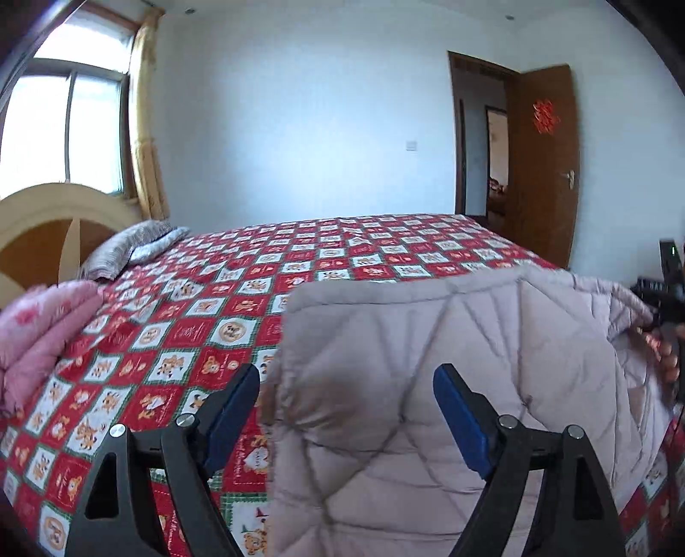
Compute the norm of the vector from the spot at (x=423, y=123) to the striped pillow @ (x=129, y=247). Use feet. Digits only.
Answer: 7.4
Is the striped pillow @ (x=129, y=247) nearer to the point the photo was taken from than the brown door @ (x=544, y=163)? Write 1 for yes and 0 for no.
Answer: 1
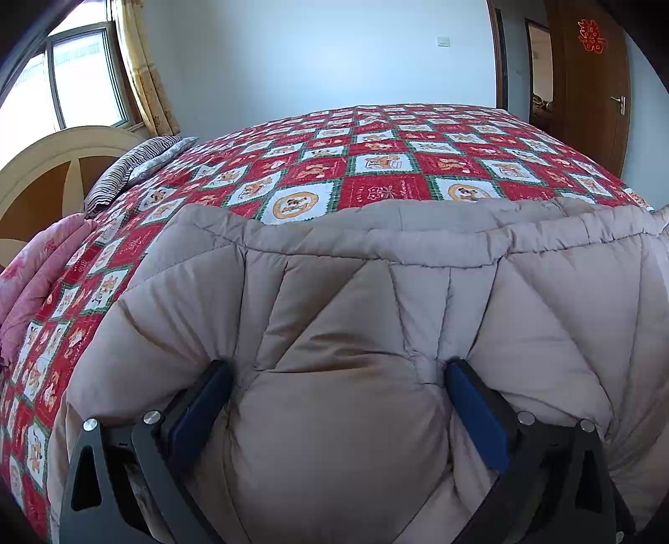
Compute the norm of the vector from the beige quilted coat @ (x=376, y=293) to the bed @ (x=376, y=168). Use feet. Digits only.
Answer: 0.9
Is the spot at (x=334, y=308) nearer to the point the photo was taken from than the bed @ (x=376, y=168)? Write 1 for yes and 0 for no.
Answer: 1
